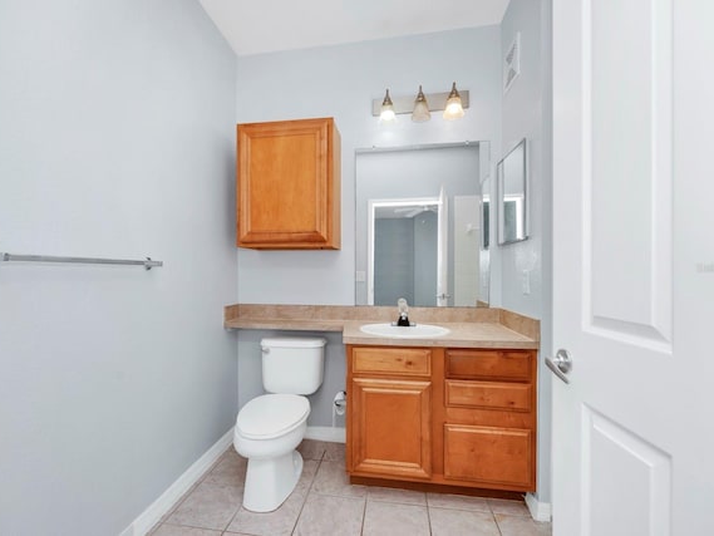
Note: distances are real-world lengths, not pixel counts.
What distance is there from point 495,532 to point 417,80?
96.6 inches

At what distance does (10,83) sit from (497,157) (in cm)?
221

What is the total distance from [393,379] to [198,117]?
1770 mm

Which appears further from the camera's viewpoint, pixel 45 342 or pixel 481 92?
pixel 481 92

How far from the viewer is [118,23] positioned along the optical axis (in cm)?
130

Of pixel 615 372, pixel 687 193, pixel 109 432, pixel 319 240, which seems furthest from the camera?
pixel 319 240

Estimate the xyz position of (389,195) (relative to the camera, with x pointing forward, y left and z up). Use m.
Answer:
(2.22, -0.21, 0.48)

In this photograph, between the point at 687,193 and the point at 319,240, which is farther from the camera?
the point at 319,240

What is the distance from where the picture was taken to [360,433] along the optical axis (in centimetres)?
170

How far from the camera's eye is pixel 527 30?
1.70m

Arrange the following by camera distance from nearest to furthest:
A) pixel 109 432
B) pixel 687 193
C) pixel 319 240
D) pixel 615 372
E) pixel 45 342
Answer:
pixel 687 193
pixel 615 372
pixel 45 342
pixel 109 432
pixel 319 240

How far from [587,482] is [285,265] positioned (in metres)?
1.89

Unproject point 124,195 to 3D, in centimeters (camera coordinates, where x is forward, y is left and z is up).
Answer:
(134, 95, 30)

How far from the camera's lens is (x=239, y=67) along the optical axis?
231 cm

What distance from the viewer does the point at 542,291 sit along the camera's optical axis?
1533 millimetres

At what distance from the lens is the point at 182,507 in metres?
1.57

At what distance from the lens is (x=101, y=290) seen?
1.22m

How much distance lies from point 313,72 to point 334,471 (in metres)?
2.49

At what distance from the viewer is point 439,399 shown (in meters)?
1.67

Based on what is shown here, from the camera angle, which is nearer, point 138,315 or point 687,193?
point 687,193

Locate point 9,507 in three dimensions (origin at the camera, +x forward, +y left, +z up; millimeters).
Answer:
(912, 984, -677)

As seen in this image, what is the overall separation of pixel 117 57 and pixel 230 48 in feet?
3.71

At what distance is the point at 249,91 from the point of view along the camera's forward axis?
2304 mm
